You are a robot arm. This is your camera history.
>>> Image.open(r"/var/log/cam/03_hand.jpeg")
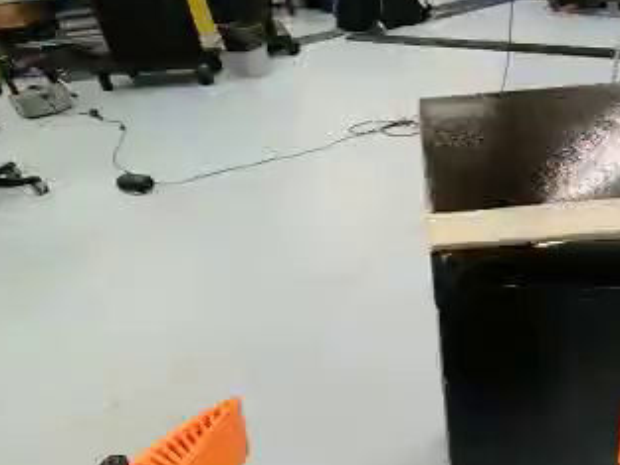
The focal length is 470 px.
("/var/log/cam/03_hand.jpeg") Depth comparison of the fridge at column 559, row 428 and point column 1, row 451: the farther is point column 1, row 451.
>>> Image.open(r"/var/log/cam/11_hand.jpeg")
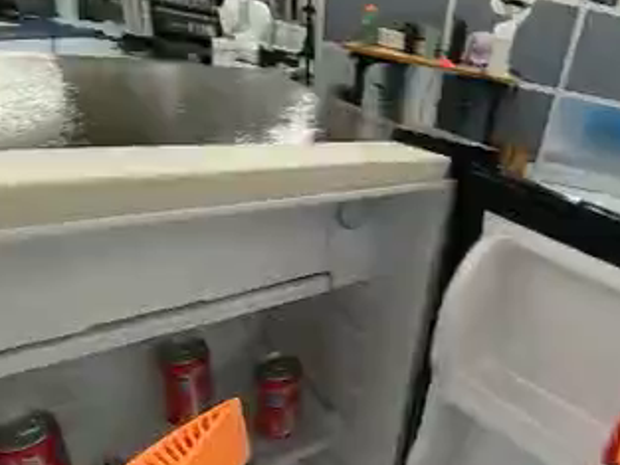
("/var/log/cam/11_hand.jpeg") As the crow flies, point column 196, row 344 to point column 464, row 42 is 3.2 m.
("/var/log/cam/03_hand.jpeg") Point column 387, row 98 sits 3.7 m from the camera.
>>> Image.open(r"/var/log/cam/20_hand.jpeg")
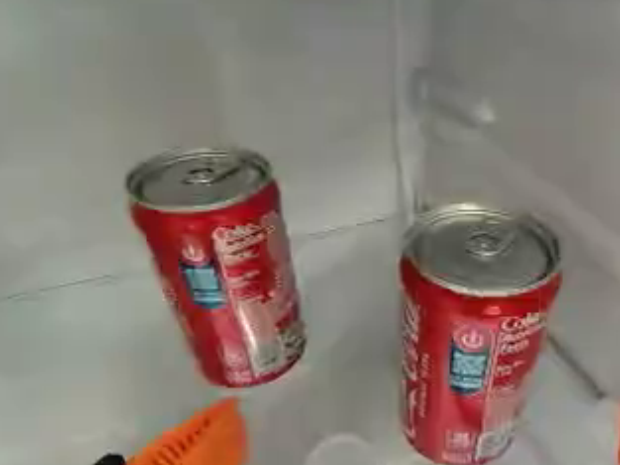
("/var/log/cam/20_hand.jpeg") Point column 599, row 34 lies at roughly 0.2 m from the camera.
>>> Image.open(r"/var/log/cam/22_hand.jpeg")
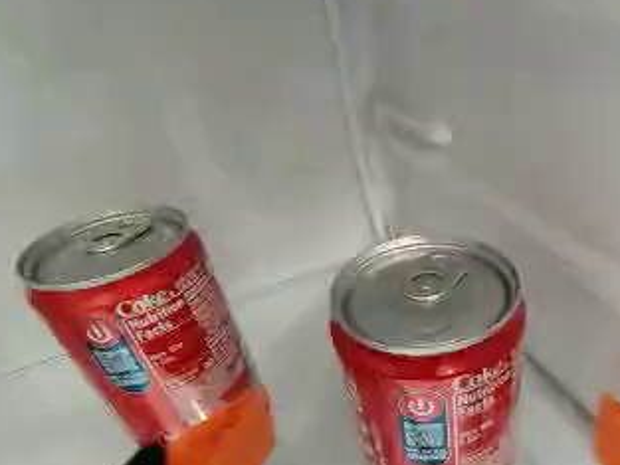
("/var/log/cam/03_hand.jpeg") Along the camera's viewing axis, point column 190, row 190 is 2.8 m out.
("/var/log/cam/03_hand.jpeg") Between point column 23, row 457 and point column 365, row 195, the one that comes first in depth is point column 23, row 457.
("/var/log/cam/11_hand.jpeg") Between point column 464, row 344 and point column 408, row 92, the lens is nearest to point column 464, row 344.
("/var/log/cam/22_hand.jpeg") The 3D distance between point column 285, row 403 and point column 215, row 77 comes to 0.2 m.
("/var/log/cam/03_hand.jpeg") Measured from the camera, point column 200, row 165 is 3.1 m away.
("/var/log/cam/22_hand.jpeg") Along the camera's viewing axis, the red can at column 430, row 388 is 0.1 m out.
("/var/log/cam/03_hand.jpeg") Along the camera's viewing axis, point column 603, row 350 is 0.3 m out.
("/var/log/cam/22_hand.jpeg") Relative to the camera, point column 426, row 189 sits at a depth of 0.3 m.
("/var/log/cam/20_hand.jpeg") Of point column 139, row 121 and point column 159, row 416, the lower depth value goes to point column 139, row 121.
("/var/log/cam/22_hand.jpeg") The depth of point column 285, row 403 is 0.4 m.
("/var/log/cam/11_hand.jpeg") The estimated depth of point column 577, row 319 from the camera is 0.3 m.
